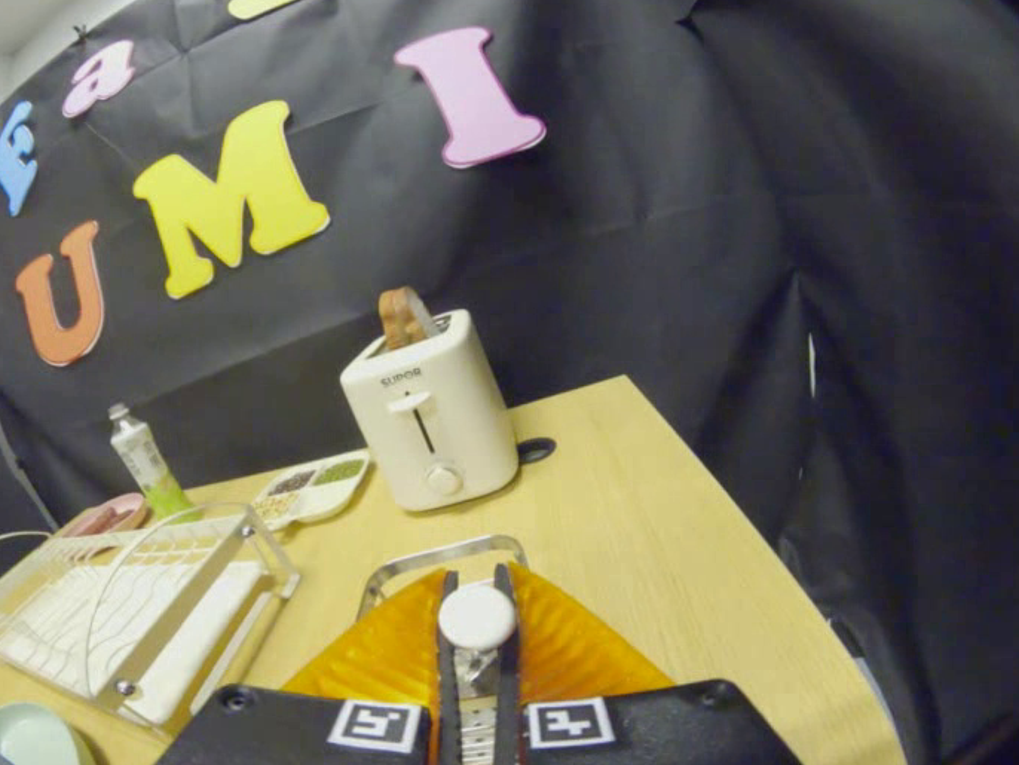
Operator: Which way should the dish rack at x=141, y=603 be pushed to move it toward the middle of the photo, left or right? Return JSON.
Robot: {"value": "right"}
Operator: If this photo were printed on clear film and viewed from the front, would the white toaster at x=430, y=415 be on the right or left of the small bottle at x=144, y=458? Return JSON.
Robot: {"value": "right"}
